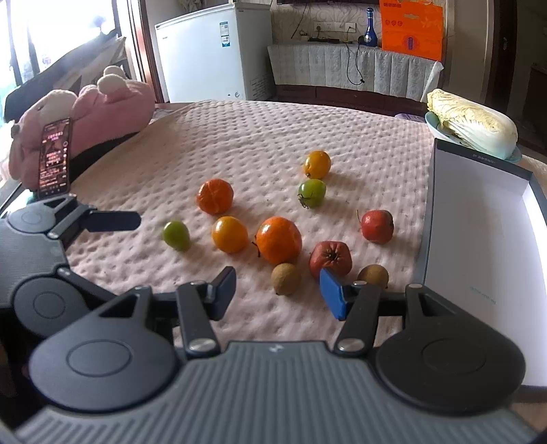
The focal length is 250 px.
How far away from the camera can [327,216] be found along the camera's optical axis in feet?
0.83

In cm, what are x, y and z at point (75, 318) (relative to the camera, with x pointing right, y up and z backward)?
(-9.4, -5.0, -8.1)

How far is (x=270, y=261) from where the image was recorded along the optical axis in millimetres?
201

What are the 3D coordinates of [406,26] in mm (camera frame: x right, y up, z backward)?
(796, 1132, -1100)

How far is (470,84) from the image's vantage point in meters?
1.37

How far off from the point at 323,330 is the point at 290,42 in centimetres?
228.5

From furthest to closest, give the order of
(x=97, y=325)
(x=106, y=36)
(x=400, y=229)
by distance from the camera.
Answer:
(x=106, y=36) → (x=400, y=229) → (x=97, y=325)

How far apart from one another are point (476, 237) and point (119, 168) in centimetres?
52.1

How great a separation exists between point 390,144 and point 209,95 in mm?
1830

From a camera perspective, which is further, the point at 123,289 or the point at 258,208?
the point at 258,208

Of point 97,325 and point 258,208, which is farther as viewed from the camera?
point 258,208

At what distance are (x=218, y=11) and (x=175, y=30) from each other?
44.7 centimetres

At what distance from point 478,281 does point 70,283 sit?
11.82 inches

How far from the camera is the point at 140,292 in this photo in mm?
78

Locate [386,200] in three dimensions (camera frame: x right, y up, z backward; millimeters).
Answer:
(121, 10, -265)

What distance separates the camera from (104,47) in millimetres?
849

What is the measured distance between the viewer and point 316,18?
1.65m

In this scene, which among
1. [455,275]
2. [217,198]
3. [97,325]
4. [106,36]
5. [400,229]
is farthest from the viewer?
[106,36]

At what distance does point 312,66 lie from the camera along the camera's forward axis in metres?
1.58

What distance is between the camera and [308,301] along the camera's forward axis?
184 millimetres

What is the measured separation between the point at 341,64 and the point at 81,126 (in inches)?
62.88

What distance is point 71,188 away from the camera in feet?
1.14
